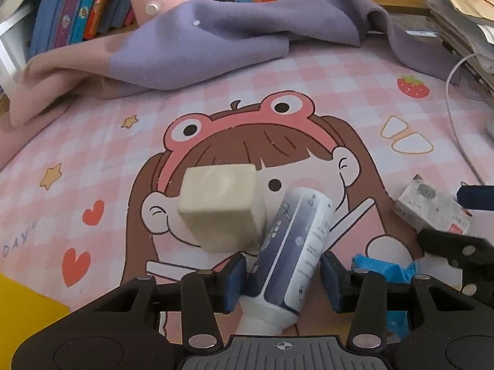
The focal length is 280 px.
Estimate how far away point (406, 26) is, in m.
0.315
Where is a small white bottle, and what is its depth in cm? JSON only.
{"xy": [271, 300], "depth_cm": 12.4}
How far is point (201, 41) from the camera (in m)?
0.245
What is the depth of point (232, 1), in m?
0.322
